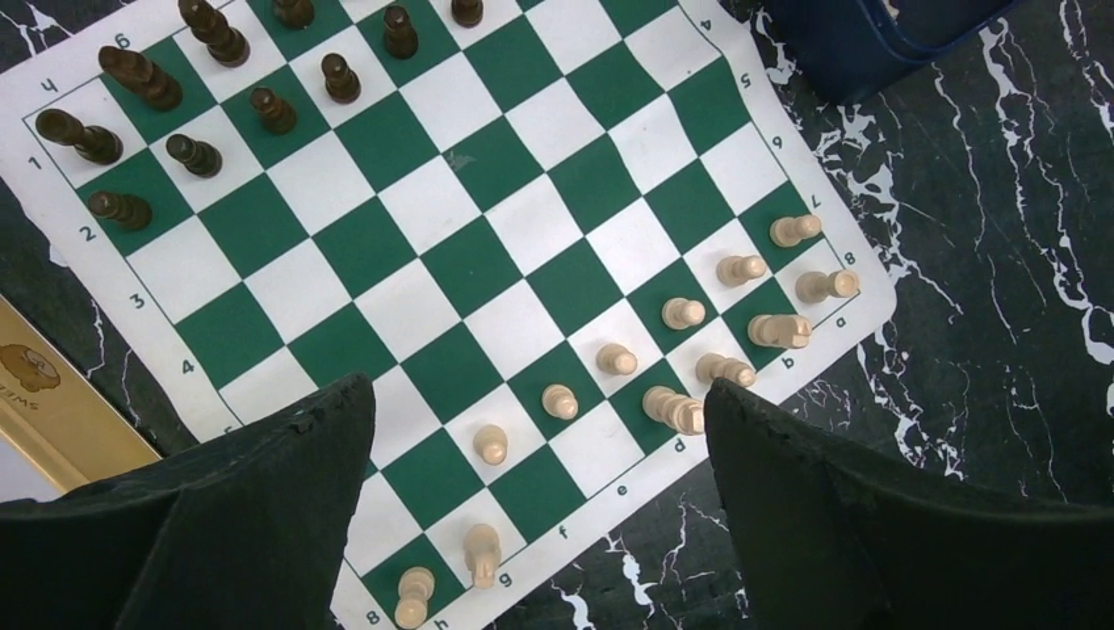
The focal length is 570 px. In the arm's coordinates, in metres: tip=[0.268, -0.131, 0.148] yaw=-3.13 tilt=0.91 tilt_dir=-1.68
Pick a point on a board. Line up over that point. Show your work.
Board: at (427, 243)
Where the gripper would land: (501, 361)
Offset right in the picture ≈ -0.035 m
Offset up in the picture ≈ 0.057 m
Picture right, in the arm's axes = (cos(yaw), sin(yaw)) = (cos(-3.13), sin(-3.13)) = (-1.000, -0.012)
Picture up, in the arm's axes = (-sin(yaw), cos(yaw)) = (0.012, -1.000)
Move = offset right * picture right + offset up * picture up = -0.035 * (-1.000, -0.012) + 0.057 * (0.012, -1.000) = (0.036, -0.057) m
New position = tip + move = (0.268, -0.131) + (0.036, -0.057) = (0.304, -0.188) m
Distance to move = sqrt(0.036^2 + (-0.057)^2) = 0.067 m
Lined up already (within 0.02 m)? 0.067 >= 0.02, so no
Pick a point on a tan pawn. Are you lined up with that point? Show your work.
Tan pawn: at (795, 229)
Where the gripper would land: (501, 361)
Offset right in the picture ≈ 0.146 m
Offset up in the picture ≈ 0.066 m
Picture right, in the arm's axes = (cos(yaw), sin(yaw)) = (cos(-3.13), sin(-3.13)) = (-1.000, -0.012)
Picture up, in the arm's axes = (-sin(yaw), cos(yaw)) = (0.012, -1.000)
Move = offset right * picture right + offset up * picture up = 0.146 * (-1.000, -0.012) + 0.066 * (0.012, -1.000) = (-0.145, -0.068) m
New position = tip + move = (0.268, -0.131) + (-0.145, -0.068) = (0.123, -0.199) m
Distance to move = sqrt((-0.145)^2 + (-0.068)^2) = 0.160 m
Lined up (within 0.02 m)? 0.160 >= 0.02, so no
